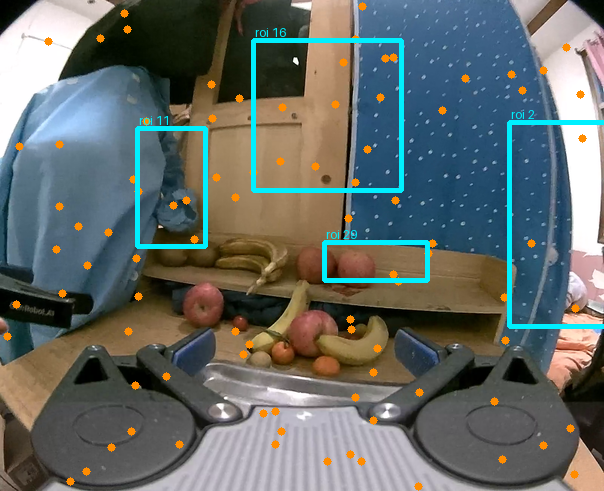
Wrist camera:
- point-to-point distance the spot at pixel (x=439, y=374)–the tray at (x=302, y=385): 25cm
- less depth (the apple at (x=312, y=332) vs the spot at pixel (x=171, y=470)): The spot at pixel (x=171, y=470)
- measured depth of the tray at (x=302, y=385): 29cm
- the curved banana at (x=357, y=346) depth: 34cm
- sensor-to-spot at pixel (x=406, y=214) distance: 50cm
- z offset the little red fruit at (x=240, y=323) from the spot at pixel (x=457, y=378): 36cm
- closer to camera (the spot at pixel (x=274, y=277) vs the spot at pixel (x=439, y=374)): The spot at pixel (x=439, y=374)
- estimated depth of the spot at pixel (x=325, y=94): 47cm
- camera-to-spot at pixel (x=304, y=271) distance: 47cm
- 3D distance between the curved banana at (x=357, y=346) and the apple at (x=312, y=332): 6cm
